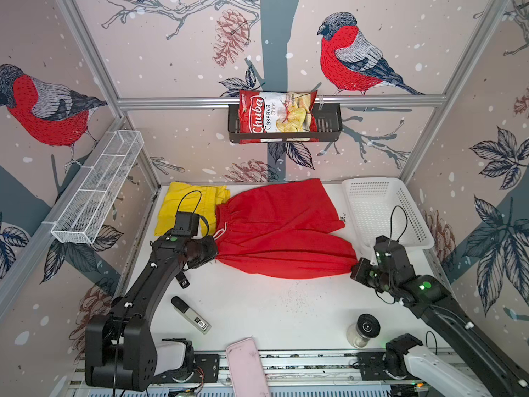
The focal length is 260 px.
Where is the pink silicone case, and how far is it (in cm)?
(252, 388), 69.3 cm
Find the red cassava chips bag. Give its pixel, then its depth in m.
(260, 112), 0.909 m
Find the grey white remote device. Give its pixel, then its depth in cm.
(200, 323), 79.8 cm
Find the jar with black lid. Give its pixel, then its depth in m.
(366, 327), 0.713 m
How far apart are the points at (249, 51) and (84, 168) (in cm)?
64.6
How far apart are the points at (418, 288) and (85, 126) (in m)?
1.04
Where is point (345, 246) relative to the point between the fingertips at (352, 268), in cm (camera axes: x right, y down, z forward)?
1.6, -4.9, 12.7
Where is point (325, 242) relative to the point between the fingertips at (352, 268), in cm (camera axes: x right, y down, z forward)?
-6.0, -6.3, 11.5
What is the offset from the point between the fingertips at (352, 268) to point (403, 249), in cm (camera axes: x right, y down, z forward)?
4.5, -9.4, -21.4
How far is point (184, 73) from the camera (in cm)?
91.8
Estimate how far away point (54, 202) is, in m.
0.69
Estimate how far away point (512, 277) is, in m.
0.71
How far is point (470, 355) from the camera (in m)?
0.46
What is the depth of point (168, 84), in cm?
92.3
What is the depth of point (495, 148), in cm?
75.7
